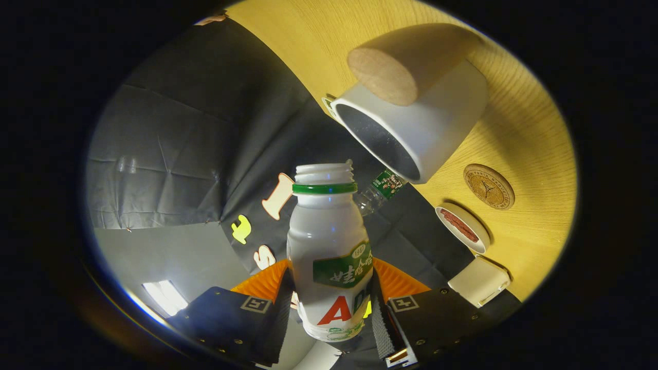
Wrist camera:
the white plastic bottle seen at [329, 246] camera range: 85 mm
point-to-point distance pixel [238, 161]–the white plastic bottle seen at [329, 246]: 1037 mm
measured distance pixel [400, 252] to pixel [326, 80]: 790 mm
pixel [412, 202] → pixel [448, 247] length: 306 mm
straight-line distance pixel [258, 104] to pixel [394, 235]: 982 mm
pixel [400, 252] depth: 683 mm
